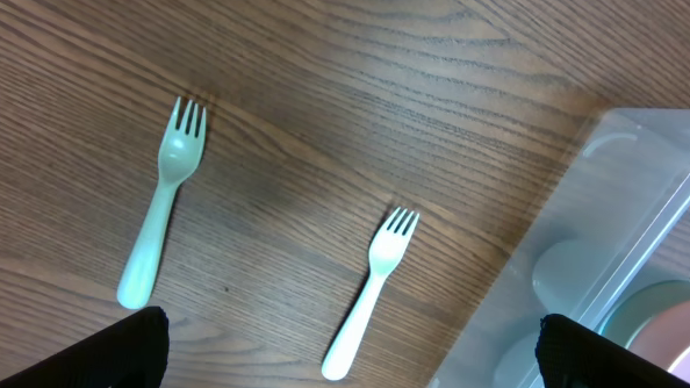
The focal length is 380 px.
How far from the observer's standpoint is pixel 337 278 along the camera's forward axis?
0.28m

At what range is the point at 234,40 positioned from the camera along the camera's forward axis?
22.9cm

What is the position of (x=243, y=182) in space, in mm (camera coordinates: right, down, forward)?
(-68, -7, 257)

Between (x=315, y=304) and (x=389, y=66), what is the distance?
0.18 meters

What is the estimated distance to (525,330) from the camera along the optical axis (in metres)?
0.31

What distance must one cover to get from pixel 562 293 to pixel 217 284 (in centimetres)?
24.0

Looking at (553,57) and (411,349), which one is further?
(411,349)

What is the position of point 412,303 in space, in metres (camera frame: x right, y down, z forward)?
(0.054, 0.086, 0.296)

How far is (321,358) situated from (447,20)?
267mm

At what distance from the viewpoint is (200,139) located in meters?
0.24

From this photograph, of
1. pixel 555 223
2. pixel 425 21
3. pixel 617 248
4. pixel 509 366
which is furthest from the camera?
pixel 509 366

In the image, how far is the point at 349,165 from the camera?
10.15 inches

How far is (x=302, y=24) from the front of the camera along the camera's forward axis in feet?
0.75

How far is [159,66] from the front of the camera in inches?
9.10

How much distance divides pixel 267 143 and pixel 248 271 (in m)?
0.10

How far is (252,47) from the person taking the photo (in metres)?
0.23

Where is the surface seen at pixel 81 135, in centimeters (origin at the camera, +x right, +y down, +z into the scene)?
(-16.6, -3.7, 24.1)

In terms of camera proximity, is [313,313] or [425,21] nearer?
[425,21]

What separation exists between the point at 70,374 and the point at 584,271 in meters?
0.26

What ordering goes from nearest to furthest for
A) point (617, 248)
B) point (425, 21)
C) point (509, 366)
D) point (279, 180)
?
point (617, 248)
point (425, 21)
point (279, 180)
point (509, 366)

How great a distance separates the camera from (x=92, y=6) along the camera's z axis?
0.22m

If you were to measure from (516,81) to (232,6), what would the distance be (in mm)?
186

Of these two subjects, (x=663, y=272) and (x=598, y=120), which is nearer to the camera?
(x=663, y=272)
